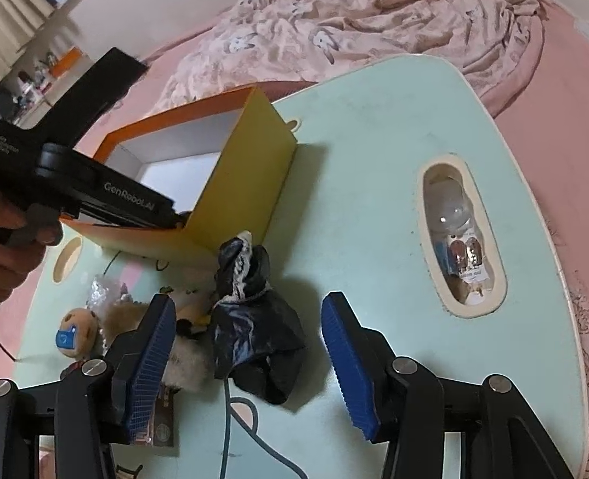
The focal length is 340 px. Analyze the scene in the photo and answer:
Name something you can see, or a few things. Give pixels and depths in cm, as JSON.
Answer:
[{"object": "pale green table", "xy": [385, 125], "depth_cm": 24.9}, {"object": "plush toy", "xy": [78, 330], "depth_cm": 26.6}]

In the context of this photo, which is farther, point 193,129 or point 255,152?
point 193,129

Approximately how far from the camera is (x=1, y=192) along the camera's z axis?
0.127 meters

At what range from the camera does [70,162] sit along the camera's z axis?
13.9cm

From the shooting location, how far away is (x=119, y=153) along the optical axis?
37.5 centimetres

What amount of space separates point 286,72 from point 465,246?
53.3cm

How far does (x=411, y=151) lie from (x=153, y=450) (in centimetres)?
28.5

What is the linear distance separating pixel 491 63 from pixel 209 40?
89.1 cm

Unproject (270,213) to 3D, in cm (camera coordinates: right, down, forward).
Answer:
(-1.8, -2.0, 25.6)

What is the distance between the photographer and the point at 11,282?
0.147m

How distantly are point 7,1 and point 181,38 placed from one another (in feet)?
3.250

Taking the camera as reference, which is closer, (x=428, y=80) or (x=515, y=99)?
(x=428, y=80)

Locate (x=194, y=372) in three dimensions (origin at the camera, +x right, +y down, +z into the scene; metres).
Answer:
(-0.060, 0.085, 0.194)

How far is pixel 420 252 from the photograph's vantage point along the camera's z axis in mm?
189

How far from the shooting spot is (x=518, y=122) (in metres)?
0.388

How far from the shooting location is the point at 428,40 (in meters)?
0.539

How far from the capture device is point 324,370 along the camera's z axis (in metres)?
0.182

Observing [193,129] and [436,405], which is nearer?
[436,405]
